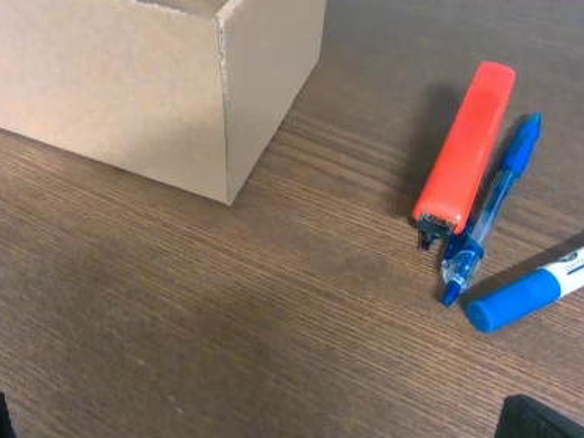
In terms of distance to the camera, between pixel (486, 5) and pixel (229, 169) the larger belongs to pixel (486, 5).
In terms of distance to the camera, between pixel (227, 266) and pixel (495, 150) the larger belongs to pixel (495, 150).
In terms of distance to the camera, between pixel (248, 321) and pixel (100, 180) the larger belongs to pixel (100, 180).
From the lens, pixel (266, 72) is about 9.1 in away.
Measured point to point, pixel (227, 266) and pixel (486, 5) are 11.4 in apart.
